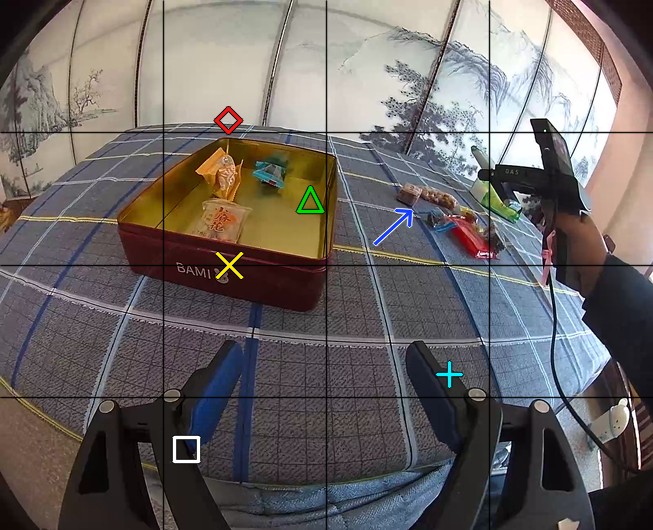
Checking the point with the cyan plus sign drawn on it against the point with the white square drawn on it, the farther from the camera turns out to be the point with the cyan plus sign drawn on it.
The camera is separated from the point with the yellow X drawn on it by 160 millimeters.
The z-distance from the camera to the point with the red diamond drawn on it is 668 millimeters.
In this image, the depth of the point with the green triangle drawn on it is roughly 324 millimeters.
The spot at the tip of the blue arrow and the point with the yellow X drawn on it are 305 millimeters apart.
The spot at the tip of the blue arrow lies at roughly 371 millimeters from the camera.
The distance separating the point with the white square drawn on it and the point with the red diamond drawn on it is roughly 883 millimeters.
